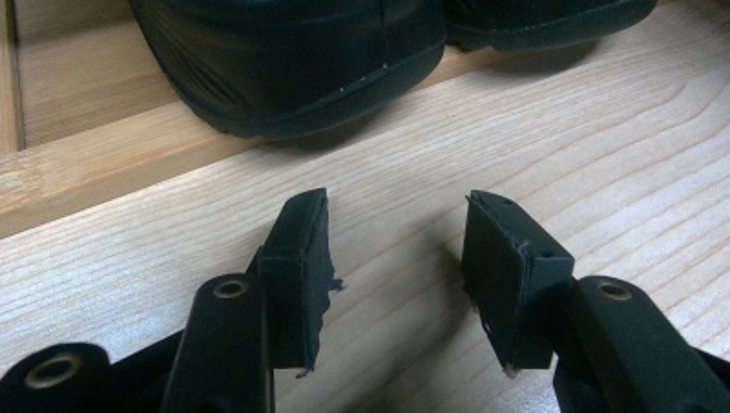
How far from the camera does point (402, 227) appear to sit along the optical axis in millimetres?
116

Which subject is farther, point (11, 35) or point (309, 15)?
point (11, 35)

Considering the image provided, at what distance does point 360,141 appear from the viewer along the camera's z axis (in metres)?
0.131

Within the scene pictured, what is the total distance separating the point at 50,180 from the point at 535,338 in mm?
130

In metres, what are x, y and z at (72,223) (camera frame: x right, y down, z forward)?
(-0.085, 0.005, 0.114)

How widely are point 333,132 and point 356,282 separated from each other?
53mm

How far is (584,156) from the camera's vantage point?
13.0cm

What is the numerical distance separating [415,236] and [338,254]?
0.074ft

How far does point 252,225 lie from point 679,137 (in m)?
0.145

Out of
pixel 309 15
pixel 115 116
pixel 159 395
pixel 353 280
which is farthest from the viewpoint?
pixel 115 116

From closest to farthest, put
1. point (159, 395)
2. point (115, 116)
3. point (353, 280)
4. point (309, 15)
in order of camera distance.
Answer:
point (159, 395) < point (309, 15) < point (353, 280) < point (115, 116)

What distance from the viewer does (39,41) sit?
146 mm

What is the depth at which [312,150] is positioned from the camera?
0.424 ft

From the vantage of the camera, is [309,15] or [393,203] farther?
[393,203]

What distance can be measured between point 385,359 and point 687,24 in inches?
7.30

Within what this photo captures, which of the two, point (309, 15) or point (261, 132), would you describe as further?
point (261, 132)

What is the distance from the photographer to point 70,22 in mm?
152

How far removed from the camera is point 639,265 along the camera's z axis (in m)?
0.111

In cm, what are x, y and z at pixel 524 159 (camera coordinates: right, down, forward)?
(5.2, -1.5, 12.9)

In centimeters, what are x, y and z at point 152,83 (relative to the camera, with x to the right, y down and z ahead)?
(-7.4, -4.3, 13.7)

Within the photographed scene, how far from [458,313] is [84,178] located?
0.364ft

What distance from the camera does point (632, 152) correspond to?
13.2cm

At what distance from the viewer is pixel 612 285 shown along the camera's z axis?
0.064 meters
